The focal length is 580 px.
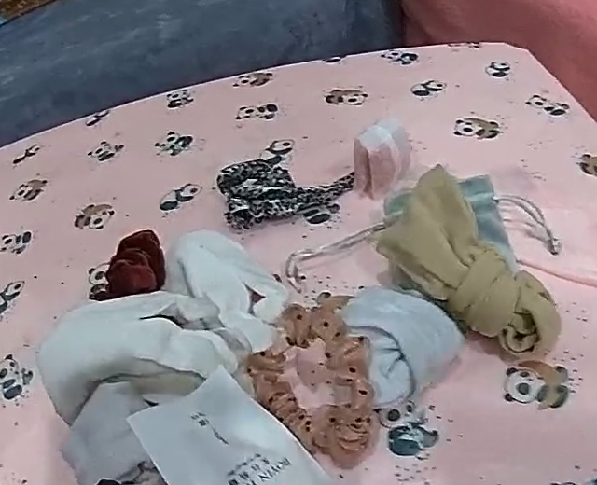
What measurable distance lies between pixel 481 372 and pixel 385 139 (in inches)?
6.26

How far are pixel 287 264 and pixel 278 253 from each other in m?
0.01

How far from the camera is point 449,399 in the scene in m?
0.27

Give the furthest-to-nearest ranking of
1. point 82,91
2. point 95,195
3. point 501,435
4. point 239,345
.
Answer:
point 82,91 > point 95,195 > point 239,345 > point 501,435

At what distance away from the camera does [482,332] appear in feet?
0.90

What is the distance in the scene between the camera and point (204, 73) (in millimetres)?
688

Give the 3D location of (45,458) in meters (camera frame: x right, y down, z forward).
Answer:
(-0.144, 0.114, 0.281)

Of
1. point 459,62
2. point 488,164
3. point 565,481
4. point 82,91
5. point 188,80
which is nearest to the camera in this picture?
point 565,481

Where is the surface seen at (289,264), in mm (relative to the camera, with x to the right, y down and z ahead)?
(-5, 13, 345)

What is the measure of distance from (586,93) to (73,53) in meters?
0.60

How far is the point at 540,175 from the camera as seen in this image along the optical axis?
374 mm

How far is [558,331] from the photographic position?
0.27 metres

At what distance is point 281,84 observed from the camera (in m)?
0.51

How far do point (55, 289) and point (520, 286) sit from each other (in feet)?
0.97

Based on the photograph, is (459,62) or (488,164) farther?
(459,62)

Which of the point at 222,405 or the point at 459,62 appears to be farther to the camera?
the point at 459,62

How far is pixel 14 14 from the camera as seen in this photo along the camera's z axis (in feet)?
2.74

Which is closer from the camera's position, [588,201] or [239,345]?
[239,345]

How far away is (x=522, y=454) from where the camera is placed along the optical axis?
24.1 cm

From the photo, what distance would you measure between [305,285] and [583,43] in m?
0.41

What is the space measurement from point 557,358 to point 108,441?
22.6 centimetres

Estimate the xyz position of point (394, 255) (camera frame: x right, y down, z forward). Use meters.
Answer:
(0.050, 0.006, 0.300)

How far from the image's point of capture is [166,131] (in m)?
0.48
